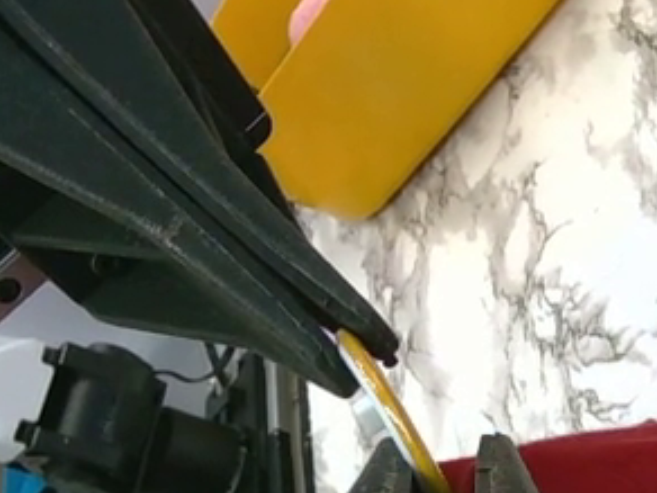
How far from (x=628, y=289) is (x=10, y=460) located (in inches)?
14.31

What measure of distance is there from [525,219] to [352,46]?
13.8cm

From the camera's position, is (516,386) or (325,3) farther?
(325,3)

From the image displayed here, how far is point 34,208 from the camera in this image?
187 millimetres

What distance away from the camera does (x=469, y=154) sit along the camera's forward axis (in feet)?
1.77

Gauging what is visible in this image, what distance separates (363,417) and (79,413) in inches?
6.56

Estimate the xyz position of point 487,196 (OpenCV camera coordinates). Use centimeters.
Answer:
(9.1, -2.8, 50.4)

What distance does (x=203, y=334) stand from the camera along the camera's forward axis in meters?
0.18

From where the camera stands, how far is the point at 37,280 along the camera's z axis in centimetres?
20.6

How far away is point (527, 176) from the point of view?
477 millimetres

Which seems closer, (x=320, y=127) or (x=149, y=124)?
(x=149, y=124)

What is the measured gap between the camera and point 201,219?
152 millimetres

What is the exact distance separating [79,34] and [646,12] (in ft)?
1.20

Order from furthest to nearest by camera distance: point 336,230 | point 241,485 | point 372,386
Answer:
point 336,230 → point 241,485 → point 372,386

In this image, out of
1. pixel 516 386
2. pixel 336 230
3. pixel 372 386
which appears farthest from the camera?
pixel 336 230

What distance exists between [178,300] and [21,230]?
1.30 inches

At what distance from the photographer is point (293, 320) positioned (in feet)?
0.48

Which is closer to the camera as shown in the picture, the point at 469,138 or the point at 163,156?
the point at 163,156

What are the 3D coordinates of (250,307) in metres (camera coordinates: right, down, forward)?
(-0.012, 0.010, 0.149)

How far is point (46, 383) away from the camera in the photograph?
541 millimetres

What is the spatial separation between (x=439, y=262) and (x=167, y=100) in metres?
0.37

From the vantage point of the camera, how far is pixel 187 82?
187 mm

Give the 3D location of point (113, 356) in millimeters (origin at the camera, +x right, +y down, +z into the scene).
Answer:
(-129, 69, 569)
